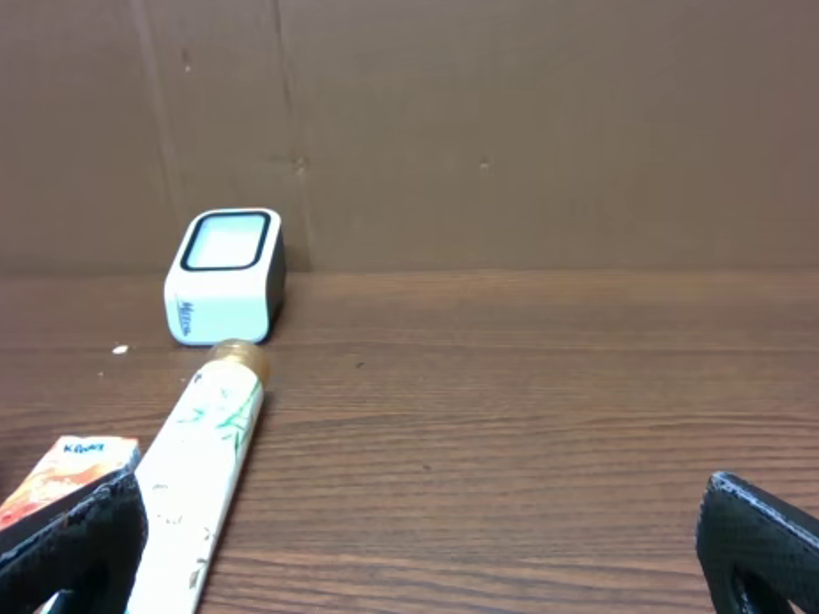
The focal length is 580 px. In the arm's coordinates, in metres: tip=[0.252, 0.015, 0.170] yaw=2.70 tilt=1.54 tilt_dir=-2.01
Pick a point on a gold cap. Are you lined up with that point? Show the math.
Gold cap: pixel (239, 351)
Spot straight below the gripper: below the picture
Offset right in the picture ≈ -0.142 m
Offset up in the picture ≈ 0.289 m
Picture right, in the arm's axes = (cos(yaw), sin(yaw)) = (cos(2.70), sin(2.70)) = (-0.904, 0.427)
Picture up, in the arm's axes = (-sin(yaw), cos(yaw)) = (-0.427, -0.904)
Move = offset right · picture right + offset up · picture up = -0.142 · (-0.904, 0.427) + 0.289 · (-0.427, -0.904) = (0.005, -0.322) m
Target = tip + move = (0.252, 0.015) + (0.005, -0.322) = (0.257, -0.307) m
Distance to move = √(0.005² + (-0.322)²) = 0.322 m
Lined up (within 0.02 m)? 0.322 ≥ 0.02, so no
